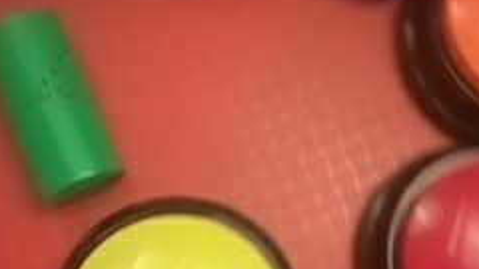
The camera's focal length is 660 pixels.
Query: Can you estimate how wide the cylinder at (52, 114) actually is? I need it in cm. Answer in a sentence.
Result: In reality, the cylinder at (52, 114) is 2.8 cm wide.
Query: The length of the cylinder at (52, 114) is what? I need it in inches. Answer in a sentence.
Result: At its longest, the cylinder at (52, 114) measures roughly 2.4 in.
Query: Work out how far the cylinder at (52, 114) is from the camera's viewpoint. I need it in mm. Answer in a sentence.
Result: Seen from the camera, the cylinder at (52, 114) lies at a depth of 207 mm.
